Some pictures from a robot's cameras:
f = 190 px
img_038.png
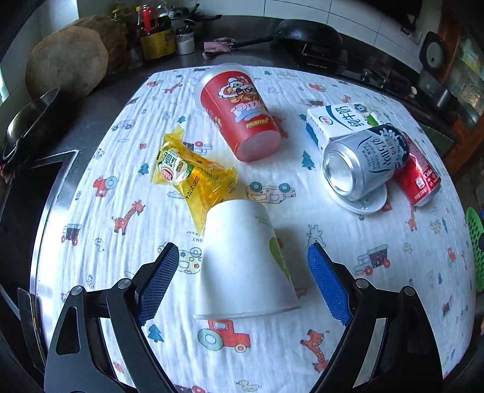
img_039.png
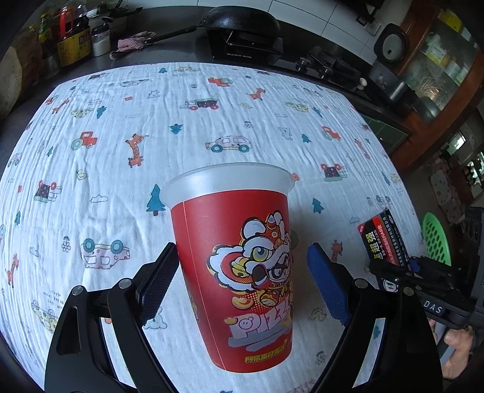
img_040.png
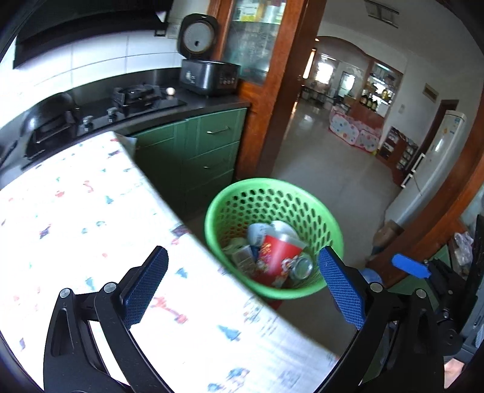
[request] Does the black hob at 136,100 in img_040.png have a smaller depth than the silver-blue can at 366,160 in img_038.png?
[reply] no
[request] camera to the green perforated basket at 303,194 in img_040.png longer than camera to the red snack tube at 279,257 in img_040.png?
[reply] yes
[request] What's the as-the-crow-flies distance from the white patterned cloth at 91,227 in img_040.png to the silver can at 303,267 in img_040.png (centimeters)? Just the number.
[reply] 39.9
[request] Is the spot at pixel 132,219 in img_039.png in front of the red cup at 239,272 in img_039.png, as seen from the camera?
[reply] no
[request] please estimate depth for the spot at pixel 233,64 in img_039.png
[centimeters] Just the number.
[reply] 37.3
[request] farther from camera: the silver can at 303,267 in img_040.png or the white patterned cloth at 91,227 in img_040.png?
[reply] silver can
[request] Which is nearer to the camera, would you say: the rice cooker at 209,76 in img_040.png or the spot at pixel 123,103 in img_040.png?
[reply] spot at pixel 123,103 in img_040.png
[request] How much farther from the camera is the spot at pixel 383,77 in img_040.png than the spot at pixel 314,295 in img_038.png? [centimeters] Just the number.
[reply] 264.9
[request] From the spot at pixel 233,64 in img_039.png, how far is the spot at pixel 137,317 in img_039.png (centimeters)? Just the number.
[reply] 48.7
